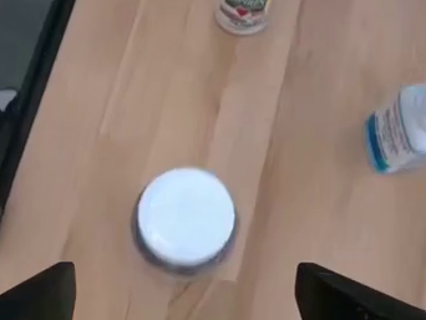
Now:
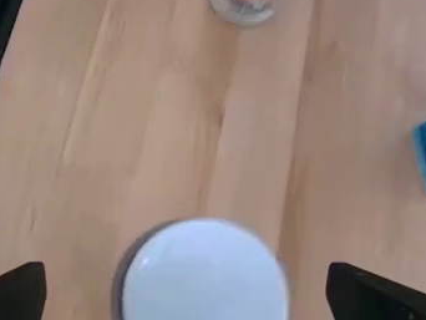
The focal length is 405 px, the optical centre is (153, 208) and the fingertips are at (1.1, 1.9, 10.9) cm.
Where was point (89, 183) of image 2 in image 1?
[118, 152]
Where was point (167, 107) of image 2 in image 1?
[178, 98]
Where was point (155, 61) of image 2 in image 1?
[170, 64]
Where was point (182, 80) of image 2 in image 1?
[190, 78]
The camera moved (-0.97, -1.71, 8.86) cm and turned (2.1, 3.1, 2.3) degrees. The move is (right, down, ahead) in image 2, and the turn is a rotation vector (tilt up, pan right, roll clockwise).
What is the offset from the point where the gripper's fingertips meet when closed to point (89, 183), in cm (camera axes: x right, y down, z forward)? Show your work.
In image 1: (118, 152)
Lens distortion: small, but the parallax is too slight for a reliable depth
Estimated depth ≈ 24.4 cm
Right of the camera = (x − centre x) × depth / focal length = (89 − 153) × 24.4 / 405 = -3.9 cm
Down from the camera = (y − centre y) × depth / focal length = (183 − 208) × 24.4 / 405 = -1.5 cm
From the fingertips = (right, down, depth) − fingertips = (-3.9, -1.5, 24.4) − (1.1, 1.9, 10.9) = (-5.0, -3.4, 13.5) cm
Between the fingers? no
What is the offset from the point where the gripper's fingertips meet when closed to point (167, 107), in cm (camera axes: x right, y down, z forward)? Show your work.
In image 1: (178, 98)
Lens distortion: small
Corrected for the turn = (178, 98) rotated by (-2.1, -3.1, -2.3) degrees = (152, 113)
Parallax in x = 152 − 167 = -15 px
Pixels from centre = 152 − 153 = -1 px
Depth = (focal length × move right − pixels from centre × move ahead) / parallax = (405 × (-0.97) − (-1) × 8.86) / (-15) = (-392.85 − (-8.86)) / (-15) = -383.99 / (-15) = 25.6 cm
Right of the camera = (x − centre x) × depth / focal length = (167 − 153) × 25.6 / 405 = 0.9 cm
Down from the camera = (y − centre y) × depth / focal length = (107 − 208) × 25.6 / 405 = -6.4 cm
From the fingertips = (right, down, depth) − fingertips = (0.9, -6.4, 25.6) − (1.1, 1.9, 10.9) = (-0.2, -8.3, 14.7) cm
Between the fingers? no
